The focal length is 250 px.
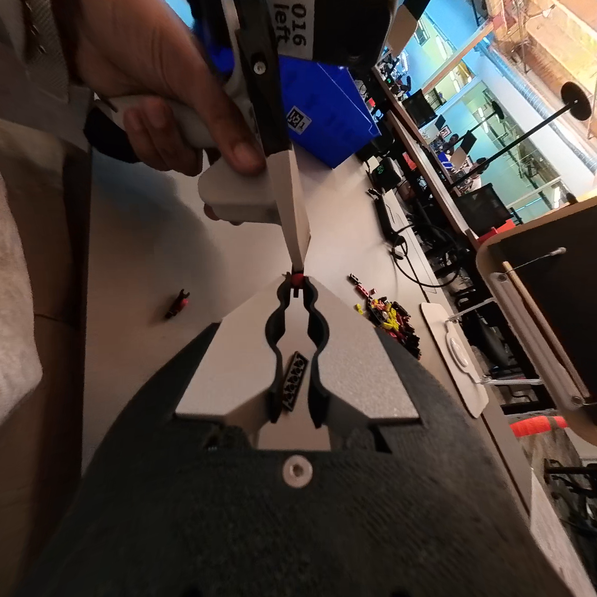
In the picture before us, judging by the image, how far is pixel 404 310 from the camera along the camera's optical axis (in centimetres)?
41.0

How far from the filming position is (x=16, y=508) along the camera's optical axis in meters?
0.096

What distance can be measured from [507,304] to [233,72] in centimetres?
46.7

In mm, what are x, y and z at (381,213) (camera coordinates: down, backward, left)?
(-198, -581, -193)

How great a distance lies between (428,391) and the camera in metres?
0.071

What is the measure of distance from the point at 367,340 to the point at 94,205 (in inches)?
7.44

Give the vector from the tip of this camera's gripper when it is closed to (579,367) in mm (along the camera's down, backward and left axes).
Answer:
(112, -198, -393)

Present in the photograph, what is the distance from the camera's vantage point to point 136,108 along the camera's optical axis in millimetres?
143

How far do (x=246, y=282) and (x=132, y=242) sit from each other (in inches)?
3.47

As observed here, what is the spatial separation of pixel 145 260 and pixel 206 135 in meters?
0.090

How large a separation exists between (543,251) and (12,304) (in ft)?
1.933

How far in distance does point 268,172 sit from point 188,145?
0.070 m

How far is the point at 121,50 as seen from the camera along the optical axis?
12.9cm

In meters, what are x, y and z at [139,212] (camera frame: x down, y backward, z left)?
(-0.063, -0.183, 0.116)

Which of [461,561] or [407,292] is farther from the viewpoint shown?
[407,292]

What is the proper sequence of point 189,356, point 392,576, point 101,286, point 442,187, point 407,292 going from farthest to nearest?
point 442,187 → point 407,292 → point 101,286 → point 189,356 → point 392,576

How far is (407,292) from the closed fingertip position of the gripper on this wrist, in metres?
0.409

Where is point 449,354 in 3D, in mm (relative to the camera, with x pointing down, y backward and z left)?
(110, -493, -298)

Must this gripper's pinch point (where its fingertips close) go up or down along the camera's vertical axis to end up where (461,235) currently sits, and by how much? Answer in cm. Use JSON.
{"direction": "up", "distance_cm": 39.4}

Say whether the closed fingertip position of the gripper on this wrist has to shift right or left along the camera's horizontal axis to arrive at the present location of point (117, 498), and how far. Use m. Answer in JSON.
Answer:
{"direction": "left", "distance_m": 0.036}

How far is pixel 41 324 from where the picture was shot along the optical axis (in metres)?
0.126

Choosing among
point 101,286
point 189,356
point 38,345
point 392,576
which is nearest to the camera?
point 392,576

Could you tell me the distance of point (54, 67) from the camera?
0.454 ft

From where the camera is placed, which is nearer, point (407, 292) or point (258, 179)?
point (258, 179)

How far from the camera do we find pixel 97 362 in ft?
0.426

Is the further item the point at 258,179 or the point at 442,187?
the point at 442,187

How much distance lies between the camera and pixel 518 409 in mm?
1611
